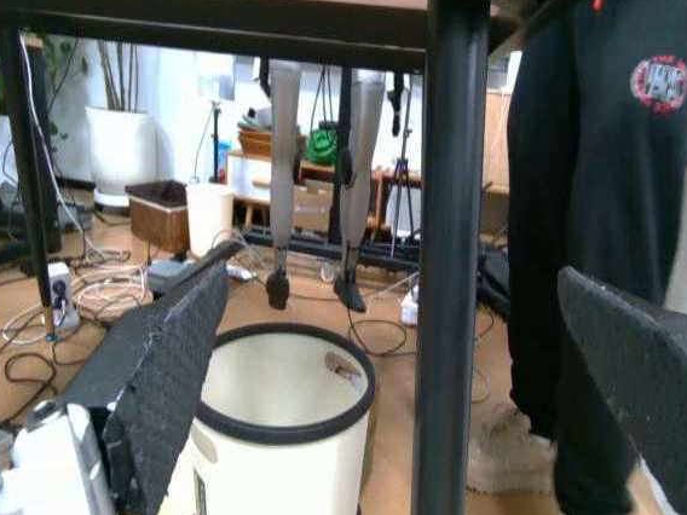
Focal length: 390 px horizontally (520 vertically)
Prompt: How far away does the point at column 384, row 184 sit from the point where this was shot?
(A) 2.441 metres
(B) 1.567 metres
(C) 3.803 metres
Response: A

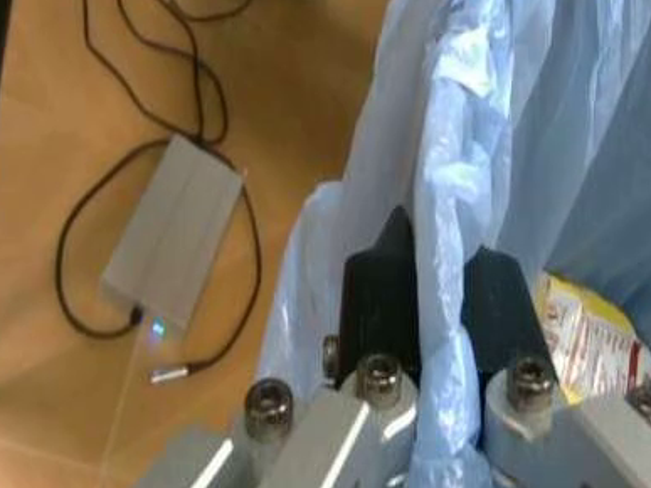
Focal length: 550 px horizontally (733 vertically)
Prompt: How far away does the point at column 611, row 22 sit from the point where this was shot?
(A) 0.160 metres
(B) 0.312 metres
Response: A

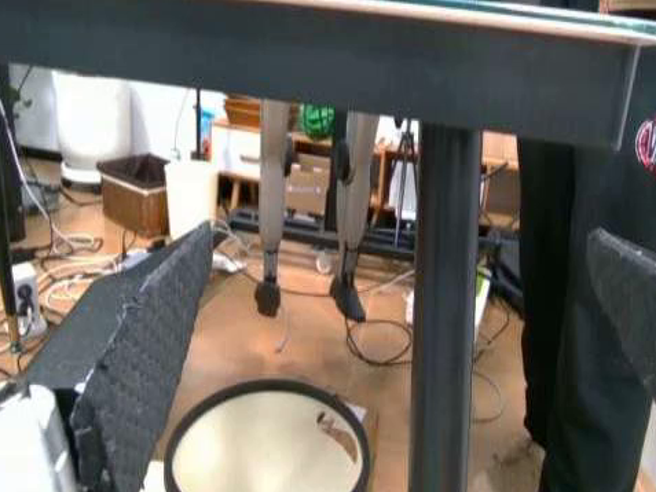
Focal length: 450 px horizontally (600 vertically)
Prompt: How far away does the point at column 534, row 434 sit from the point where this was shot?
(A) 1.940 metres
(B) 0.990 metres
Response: B

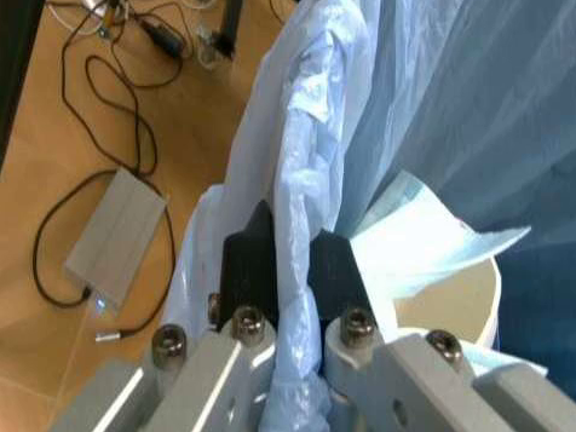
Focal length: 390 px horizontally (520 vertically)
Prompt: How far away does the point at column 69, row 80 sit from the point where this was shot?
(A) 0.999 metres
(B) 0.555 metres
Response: A

